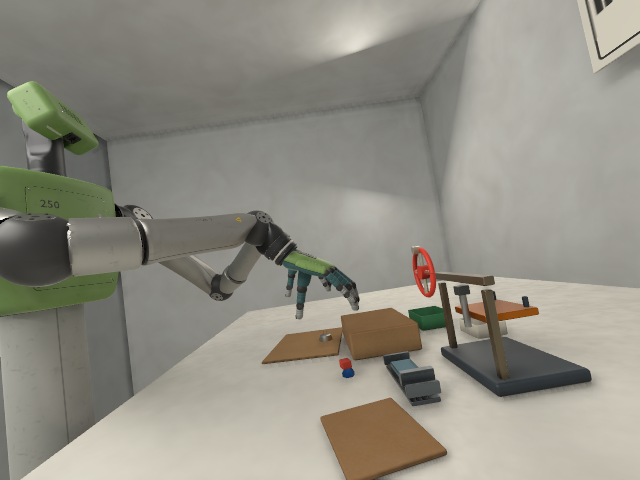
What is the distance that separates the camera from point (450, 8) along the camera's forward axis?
79.22 inches

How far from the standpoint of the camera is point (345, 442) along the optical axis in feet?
1.367

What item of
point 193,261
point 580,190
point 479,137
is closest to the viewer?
point 193,261

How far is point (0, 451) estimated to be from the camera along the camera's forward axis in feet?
5.577

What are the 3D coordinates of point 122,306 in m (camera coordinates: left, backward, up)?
(1.932, -2.933, -0.650)

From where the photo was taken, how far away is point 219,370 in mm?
851

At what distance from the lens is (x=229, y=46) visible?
80.47 inches

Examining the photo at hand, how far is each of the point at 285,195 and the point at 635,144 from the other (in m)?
2.446

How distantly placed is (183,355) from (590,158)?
3.347m

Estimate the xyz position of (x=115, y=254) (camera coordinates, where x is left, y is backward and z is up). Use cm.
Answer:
(27.9, -40.9, -2.0)

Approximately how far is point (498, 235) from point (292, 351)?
1.915 meters

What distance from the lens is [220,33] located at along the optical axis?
1.923 metres

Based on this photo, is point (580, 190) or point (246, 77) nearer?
point (580, 190)

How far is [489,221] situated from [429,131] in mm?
1242

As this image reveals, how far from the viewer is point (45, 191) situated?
648 millimetres

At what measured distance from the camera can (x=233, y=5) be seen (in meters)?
1.738

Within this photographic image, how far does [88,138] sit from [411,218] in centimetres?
273.6

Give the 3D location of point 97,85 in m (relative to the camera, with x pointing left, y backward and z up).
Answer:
(1.650, -2.223, 1.145)

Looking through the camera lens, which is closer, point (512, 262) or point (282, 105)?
point (512, 262)

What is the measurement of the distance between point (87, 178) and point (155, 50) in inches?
56.82

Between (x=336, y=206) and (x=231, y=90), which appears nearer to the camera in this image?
(x=231, y=90)

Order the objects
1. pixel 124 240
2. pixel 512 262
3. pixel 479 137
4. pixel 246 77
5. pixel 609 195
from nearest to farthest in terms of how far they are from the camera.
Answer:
1. pixel 124 240
2. pixel 609 195
3. pixel 512 262
4. pixel 479 137
5. pixel 246 77

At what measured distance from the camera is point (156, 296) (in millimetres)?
2942
